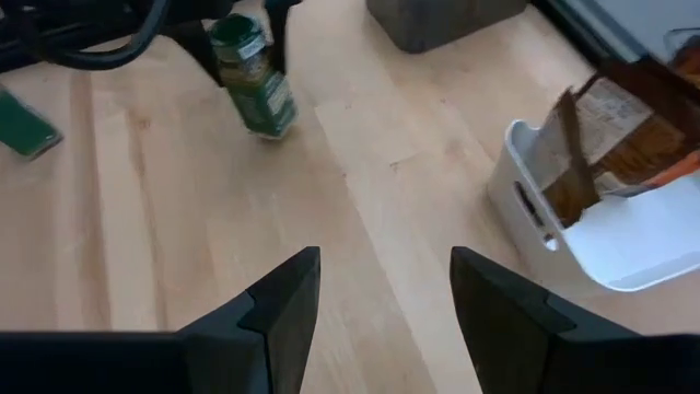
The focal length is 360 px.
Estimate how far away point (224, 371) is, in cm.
4.4
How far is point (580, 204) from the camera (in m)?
0.217
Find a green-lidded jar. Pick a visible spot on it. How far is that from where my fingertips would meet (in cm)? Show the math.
Where the fingertips would meet: pixel (386, 257), depth ≈ 10.9 cm
Green-lidded jar: pixel (256, 83), depth ≈ 29.7 cm
Ahead = object depth − fingertip depth = 29.7 − 10.9 = 18.8 cm
Right of the fingertips ≈ -9.1 cm
Down from the fingertips ≈ -11.3 cm
Straight-line distance = √(ahead² + right² + down²) = √(18.8² + (-9.1)² + (-11.3)²) = 23.7 cm
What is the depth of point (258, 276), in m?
0.313
